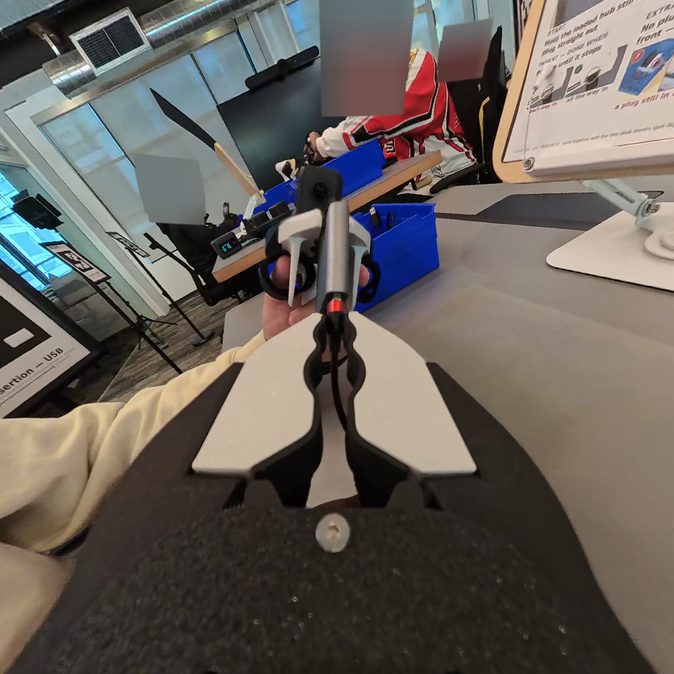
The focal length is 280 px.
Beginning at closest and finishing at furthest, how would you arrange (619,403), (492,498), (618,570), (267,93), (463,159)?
(492,498)
(618,570)
(619,403)
(463,159)
(267,93)

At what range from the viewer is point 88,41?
9.582ft

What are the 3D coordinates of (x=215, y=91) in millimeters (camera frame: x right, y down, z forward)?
(-1750, -3527, 4056)

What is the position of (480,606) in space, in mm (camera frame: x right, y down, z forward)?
(21, 39, 41)

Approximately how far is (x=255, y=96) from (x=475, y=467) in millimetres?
4307

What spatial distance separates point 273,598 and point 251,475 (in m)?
0.024

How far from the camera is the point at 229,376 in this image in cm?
8.8

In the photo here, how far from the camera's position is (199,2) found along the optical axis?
3.144 m

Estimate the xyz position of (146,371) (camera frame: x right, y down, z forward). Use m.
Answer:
(-2.017, 0.363, 3.000)

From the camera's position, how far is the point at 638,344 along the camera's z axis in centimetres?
23.4

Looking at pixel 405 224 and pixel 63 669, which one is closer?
pixel 63 669

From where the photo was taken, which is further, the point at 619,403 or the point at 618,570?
the point at 619,403

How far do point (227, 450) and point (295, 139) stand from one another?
4239mm

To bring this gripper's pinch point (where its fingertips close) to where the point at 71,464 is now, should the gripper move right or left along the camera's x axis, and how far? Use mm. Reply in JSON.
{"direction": "left", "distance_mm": 305}

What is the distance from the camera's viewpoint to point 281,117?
335.8 cm

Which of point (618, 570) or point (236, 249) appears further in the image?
point (236, 249)

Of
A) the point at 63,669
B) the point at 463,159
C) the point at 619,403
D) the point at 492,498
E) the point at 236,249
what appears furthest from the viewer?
the point at 463,159

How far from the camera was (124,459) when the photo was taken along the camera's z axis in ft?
1.135

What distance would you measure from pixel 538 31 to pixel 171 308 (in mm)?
5630

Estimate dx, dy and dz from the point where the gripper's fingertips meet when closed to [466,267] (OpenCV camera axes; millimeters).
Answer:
(204, -100, 301)

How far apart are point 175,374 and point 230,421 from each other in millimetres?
2909

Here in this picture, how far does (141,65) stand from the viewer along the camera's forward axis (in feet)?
11.623

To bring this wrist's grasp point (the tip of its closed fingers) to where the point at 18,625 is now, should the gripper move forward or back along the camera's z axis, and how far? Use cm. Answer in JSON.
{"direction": "forward", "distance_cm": 11.7}

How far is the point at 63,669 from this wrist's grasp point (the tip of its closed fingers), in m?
0.124

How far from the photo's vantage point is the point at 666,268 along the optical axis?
0.915ft

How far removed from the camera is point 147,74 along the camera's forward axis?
3765 millimetres

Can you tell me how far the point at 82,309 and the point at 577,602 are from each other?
521.7 cm
